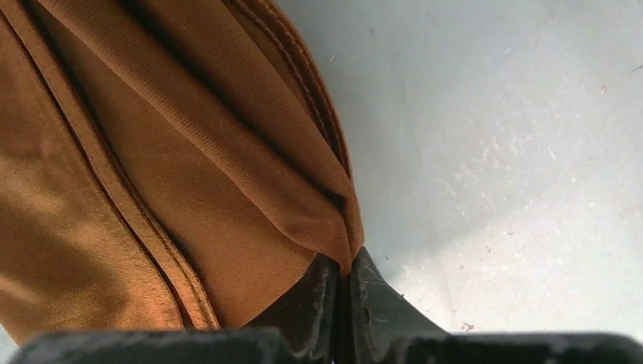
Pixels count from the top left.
Between the spot at pixel x=241, y=49 and the spot at pixel x=8, y=204, which is further from where the shot was taken?
Answer:
My answer is the spot at pixel x=8, y=204.
Between the spot at pixel x=272, y=252 and the spot at pixel x=505, y=116, which is further from where the shot was taken?
Answer:
My answer is the spot at pixel x=272, y=252.
What's the distance to the spot at pixel x=576, y=226 from the camera position?
Answer:
Around 13.3 cm.
Distance of the spot at pixel x=488, y=144 from the lens?
Answer:
Its depth is about 12.9 cm.
Give the depth of the spot at pixel x=577, y=210 relative to the camera.
Answer:
13.1 cm or so.
Tell me how far it is between the spot at pixel x=241, y=49 and the spot at pixel x=8, y=204.
Answer:
Straight line: 10.9 cm.
In the actual world, the spot at pixel x=272, y=252 is how far from the spot at pixel x=577, y=210?
Answer:
My estimate is 10.3 cm.
